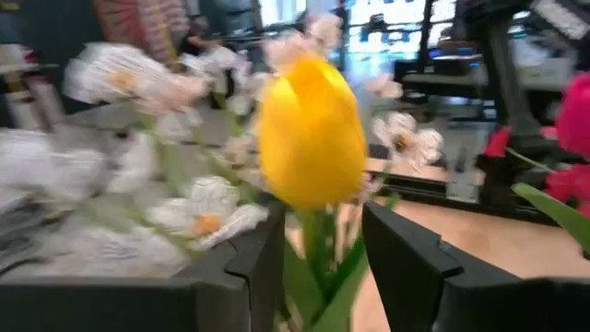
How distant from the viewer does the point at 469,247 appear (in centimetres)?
48.7

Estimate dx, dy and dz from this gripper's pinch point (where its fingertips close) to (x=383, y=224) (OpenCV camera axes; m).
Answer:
(0.014, -0.003, -0.024)

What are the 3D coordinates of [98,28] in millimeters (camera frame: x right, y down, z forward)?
(-2431, -1722, 3602)

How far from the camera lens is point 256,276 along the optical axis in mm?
63

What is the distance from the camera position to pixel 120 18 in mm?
3778

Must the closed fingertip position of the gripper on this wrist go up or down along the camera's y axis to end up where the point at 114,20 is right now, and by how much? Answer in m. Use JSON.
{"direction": "up", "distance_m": 1.897}

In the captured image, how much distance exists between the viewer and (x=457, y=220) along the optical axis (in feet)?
1.815

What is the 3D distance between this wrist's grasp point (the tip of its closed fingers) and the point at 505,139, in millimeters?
518

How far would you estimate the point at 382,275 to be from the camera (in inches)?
3.45

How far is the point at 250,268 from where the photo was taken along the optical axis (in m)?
0.061

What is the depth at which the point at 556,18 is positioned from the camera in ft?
1.334

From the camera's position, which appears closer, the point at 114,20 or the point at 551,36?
the point at 551,36

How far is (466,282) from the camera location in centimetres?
5.5

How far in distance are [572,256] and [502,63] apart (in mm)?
328

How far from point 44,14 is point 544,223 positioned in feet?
14.550

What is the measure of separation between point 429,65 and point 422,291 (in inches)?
49.29

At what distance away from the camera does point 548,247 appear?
47.8cm

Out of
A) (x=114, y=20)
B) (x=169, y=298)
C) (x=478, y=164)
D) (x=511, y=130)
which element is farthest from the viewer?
(x=114, y=20)

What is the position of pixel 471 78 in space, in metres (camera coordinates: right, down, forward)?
(0.634, -0.329, 1.078)

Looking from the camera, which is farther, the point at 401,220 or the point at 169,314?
the point at 401,220

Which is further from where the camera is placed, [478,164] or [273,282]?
[478,164]

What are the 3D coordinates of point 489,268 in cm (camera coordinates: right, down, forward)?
(4.0, 2.0, 6.1)

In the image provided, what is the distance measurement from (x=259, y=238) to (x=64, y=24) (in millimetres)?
4456

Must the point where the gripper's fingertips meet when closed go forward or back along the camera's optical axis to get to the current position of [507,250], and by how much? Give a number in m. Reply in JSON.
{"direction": "forward", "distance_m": 0.364}

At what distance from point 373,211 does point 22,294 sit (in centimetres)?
8.2

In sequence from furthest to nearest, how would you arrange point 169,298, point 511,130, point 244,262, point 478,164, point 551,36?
point 478,164
point 511,130
point 551,36
point 244,262
point 169,298

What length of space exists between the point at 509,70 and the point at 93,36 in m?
4.428
